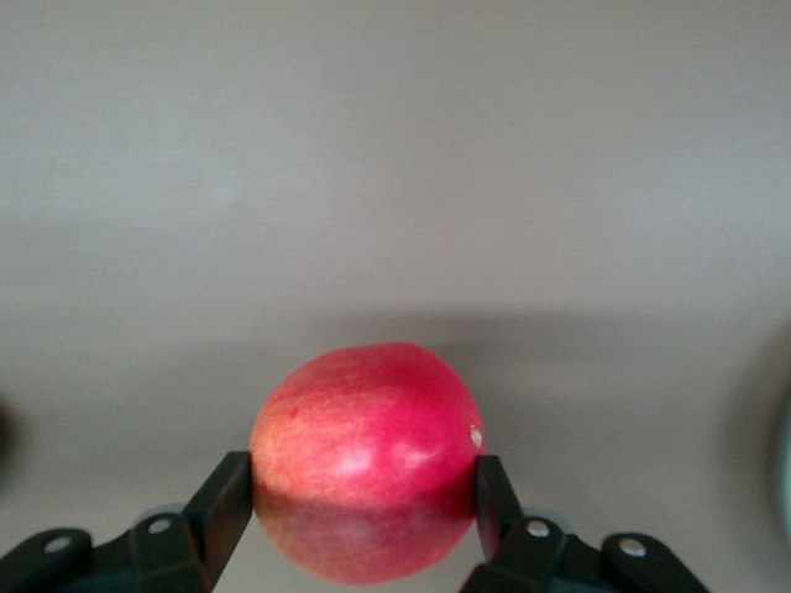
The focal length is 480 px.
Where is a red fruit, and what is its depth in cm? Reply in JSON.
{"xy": [366, 441], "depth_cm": 13.0}
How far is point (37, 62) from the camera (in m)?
0.252
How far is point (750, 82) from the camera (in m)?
0.278
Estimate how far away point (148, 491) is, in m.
0.278
